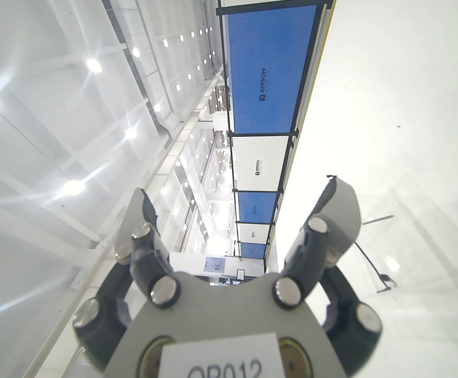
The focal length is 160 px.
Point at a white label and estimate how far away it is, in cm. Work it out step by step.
Pixel: (253, 356)
Opposite edges: (161, 355), (279, 355)
Apparent span = 279 - 161 = 118 px
True span ≈ 3.2 cm
Depth = focal length · true span / apparent span = 160 · 3.2 / 118 = 4.3 cm
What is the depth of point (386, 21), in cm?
18.2
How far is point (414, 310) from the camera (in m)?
0.145
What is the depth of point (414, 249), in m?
0.148
